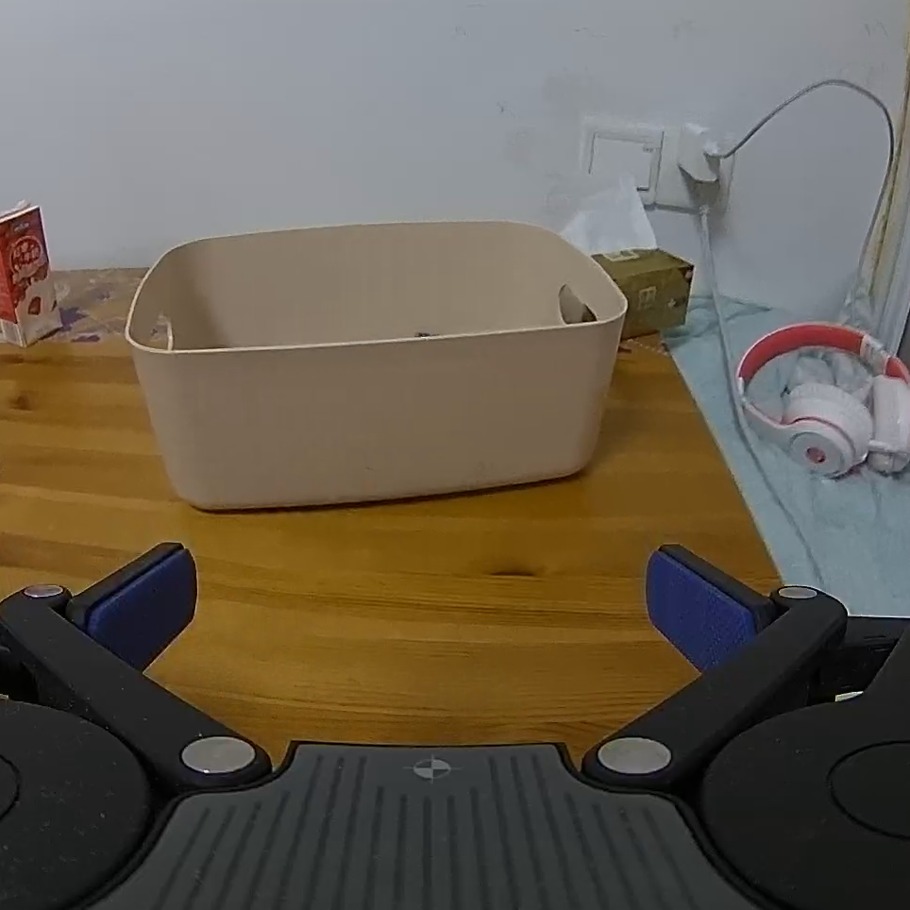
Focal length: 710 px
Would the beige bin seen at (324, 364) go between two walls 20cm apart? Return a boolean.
False
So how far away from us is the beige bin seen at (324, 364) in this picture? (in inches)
13.9
